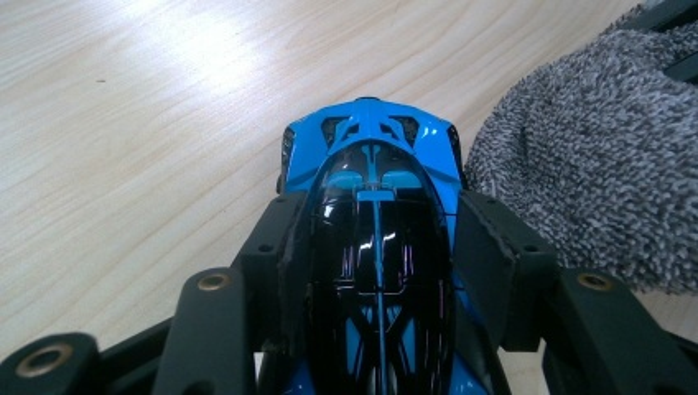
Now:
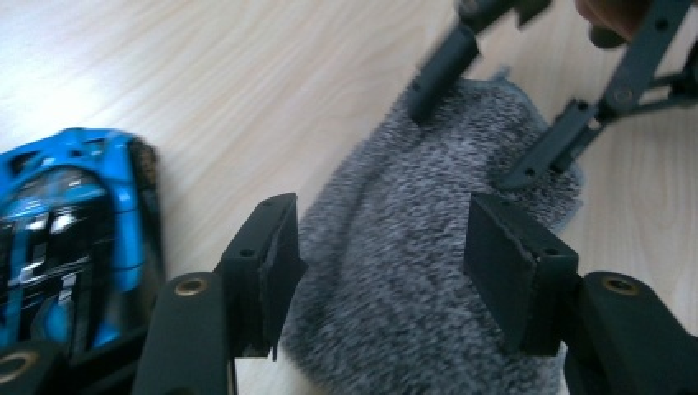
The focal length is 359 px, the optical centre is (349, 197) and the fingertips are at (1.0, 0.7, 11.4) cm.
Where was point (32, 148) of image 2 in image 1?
[338, 113]
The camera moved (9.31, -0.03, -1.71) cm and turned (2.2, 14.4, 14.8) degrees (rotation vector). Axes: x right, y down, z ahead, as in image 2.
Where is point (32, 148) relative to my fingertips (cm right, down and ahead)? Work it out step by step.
Match in image 1: (338, 113)
Lens distortion: small
Corrected for the turn = (338, 113) rotated by (-2.2, -14.4, -14.8) degrees = (226, 141)
Disparity in x = 226 - 32 = 194 px
Pixels from centre = 226 - 349 = -123 px
Depth = (focal length * move right - pixels from centre * move ahead) / disparity = (359 * 9.31 - (-123) * (-1.71)) / 194 = (3342.29 - 210.33) / 194 = 3131.96 / 194 = 16.1 cm
Right of the camera ≈ -14.4 cm
Down from the camera ≈ -2.2 cm
Offset = (right, down, depth) - fingertips = (-14.4, -2.2, 16.1) - (1.0, 0.7, 11.4) = (-15.4, -2.9, 4.7) cm
Would closing now pinch that exact spot? no
